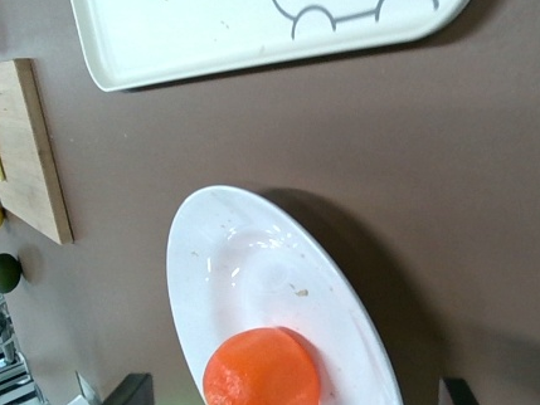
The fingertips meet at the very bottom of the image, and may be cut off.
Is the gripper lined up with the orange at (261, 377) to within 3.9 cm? No.
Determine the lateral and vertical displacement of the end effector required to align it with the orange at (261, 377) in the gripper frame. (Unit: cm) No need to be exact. Left 3 cm, down 5 cm.
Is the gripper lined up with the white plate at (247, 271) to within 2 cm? No.
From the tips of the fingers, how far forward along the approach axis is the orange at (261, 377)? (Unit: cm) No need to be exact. 11 cm.
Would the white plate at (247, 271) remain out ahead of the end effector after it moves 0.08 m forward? Yes.
